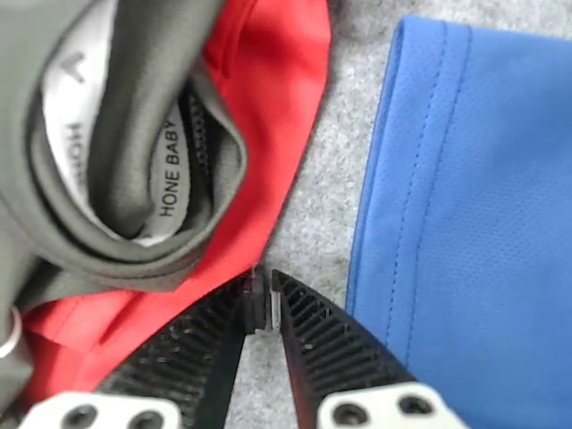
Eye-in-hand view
Relative to the camera, the spot at pixel (265,209) sits at a depth of 11.8 centimetres.
The spot at pixel (246,361) lies at roughly 12.4 centimetres from the camera.
Seen from the camera, the spot at pixel (275,173) lies at a depth of 11.8 centimetres.
In this image, the depth of the spot at pixel (569,160) is roughly 11.6 centimetres.
In the real scene, the spot at pixel (246,361) and the spot at pixel (242,366) are separated by 0.2 centimetres, point to point.
The photo places the spot at pixel (357,274) at a depth of 11.9 centimetres.
